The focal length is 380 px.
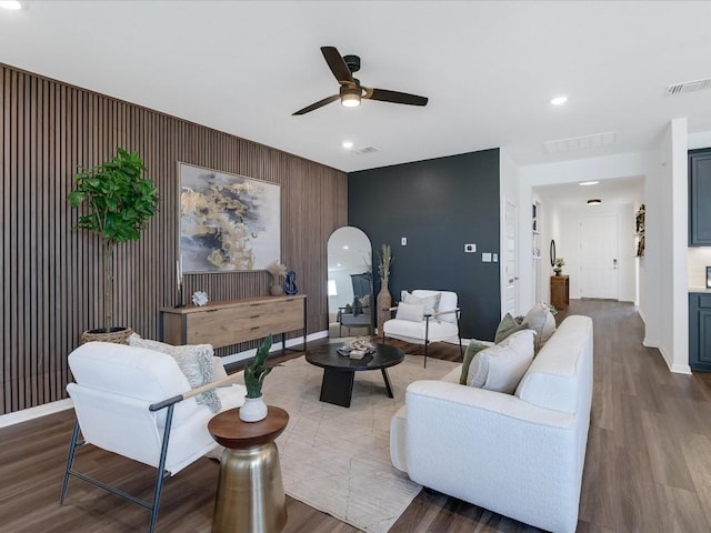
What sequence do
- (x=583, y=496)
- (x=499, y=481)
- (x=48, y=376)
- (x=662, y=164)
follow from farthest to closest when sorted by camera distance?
(x=662, y=164)
(x=48, y=376)
(x=583, y=496)
(x=499, y=481)

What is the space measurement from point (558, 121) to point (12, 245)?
203 inches

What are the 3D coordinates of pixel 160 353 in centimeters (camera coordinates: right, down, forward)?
(-91, 41, 177)

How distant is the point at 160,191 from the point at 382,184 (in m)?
3.41

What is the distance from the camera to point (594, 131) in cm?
445

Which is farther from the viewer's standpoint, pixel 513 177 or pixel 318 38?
pixel 513 177

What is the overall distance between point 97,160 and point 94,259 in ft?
2.90

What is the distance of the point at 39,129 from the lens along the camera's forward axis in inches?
120

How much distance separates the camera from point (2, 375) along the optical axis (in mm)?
2855

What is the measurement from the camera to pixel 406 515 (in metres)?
1.84

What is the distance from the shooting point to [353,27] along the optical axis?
95.0 inches

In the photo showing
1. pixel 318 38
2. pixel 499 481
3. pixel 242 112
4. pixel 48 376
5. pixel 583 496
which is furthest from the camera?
pixel 242 112

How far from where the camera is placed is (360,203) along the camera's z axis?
6.49 m

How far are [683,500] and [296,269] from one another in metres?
4.54

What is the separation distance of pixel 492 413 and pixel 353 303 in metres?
4.46

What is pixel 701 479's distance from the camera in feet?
7.04

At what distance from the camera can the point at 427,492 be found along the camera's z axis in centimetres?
203

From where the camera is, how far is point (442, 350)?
5.10 metres

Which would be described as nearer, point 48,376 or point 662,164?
point 48,376

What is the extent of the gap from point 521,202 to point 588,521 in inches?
206

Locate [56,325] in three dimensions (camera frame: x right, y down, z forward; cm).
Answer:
(-248, 49, 314)

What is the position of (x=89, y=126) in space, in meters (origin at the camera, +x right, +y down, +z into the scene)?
(-2.35, -1.24, 3.35)

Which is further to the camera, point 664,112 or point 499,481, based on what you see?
point 664,112
